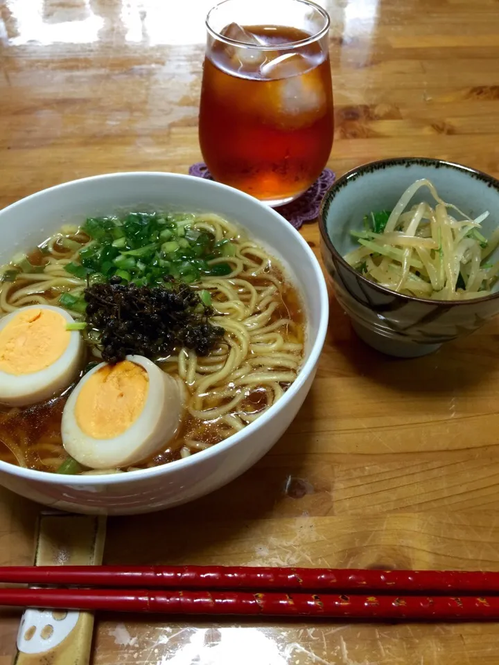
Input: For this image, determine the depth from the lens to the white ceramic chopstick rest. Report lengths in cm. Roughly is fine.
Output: approx. 29 cm
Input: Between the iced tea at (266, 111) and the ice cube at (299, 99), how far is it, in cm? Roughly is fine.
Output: approx. 2 cm
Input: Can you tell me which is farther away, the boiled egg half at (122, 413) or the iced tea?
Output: the iced tea
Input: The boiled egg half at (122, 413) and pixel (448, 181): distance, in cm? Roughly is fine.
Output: approx. 22 cm
